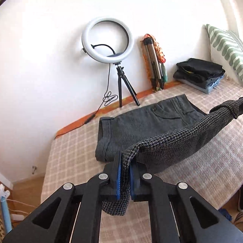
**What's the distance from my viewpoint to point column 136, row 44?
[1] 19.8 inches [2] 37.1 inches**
1

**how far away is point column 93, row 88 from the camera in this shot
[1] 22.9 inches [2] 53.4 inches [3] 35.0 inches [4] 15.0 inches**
1

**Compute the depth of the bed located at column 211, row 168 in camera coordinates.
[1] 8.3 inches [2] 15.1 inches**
1

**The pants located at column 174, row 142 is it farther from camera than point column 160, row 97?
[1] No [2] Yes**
1

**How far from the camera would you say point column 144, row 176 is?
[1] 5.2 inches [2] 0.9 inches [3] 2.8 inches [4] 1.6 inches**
3

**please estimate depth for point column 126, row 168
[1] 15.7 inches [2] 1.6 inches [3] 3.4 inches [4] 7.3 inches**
3

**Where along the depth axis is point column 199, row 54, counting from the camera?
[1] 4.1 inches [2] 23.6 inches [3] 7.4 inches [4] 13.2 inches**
2

